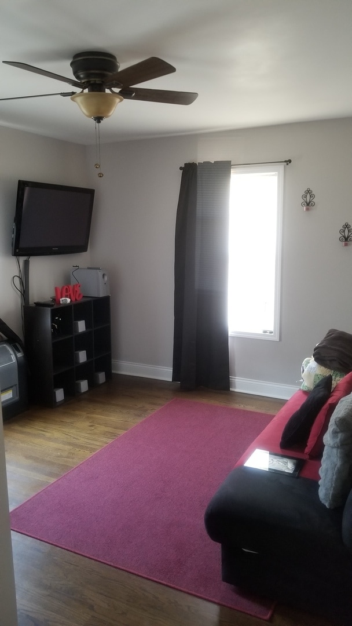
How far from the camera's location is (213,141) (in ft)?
14.5

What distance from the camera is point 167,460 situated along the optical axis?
324 centimetres

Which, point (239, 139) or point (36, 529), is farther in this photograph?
point (239, 139)

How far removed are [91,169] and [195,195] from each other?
1365mm

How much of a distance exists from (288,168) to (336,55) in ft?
5.48

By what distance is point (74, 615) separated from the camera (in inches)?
76.0

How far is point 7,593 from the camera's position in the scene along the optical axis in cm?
164

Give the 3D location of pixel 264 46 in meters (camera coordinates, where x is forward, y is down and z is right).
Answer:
(2.32, -1.35, 0.45)

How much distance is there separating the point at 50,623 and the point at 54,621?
0.07 ft

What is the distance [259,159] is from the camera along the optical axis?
13.9ft

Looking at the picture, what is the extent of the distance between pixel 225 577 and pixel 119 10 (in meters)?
2.54

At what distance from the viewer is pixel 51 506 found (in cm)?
269

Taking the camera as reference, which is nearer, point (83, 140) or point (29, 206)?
point (29, 206)

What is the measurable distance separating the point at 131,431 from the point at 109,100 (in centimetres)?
247

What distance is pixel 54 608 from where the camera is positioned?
197 centimetres

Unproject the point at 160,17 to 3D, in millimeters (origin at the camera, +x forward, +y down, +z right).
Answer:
(2033, -1312, -68)

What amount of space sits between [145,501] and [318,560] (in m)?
1.22

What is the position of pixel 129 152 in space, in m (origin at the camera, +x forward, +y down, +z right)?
(4.82, -1.70, -0.49)

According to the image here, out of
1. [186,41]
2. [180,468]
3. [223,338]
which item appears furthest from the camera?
[223,338]

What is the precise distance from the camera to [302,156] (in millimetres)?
4051

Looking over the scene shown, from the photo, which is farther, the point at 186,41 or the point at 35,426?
the point at 35,426

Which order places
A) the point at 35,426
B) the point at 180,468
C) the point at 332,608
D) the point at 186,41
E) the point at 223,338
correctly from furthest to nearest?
the point at 223,338
the point at 35,426
the point at 180,468
the point at 186,41
the point at 332,608

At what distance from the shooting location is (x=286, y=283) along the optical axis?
4266 millimetres
